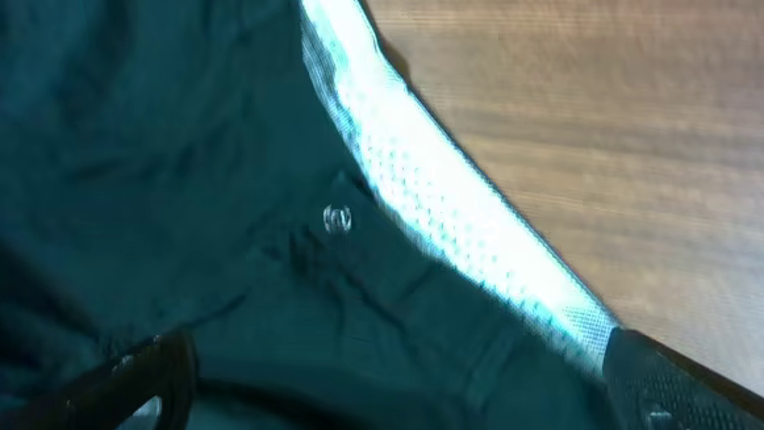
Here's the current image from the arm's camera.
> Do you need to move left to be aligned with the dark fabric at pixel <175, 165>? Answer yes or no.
Yes.
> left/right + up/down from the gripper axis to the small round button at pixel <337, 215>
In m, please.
Shift 0.041 m to the left and 0.039 m down.
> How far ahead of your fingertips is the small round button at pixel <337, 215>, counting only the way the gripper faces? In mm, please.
139 mm ahead.
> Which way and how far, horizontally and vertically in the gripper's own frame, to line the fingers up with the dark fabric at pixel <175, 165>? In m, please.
The alignment correction needed for the dark fabric at pixel <175, 165> in the gripper frame is 0.148 m to the left and 0.024 m down.
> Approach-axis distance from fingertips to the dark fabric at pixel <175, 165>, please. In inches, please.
About 6.9 in.
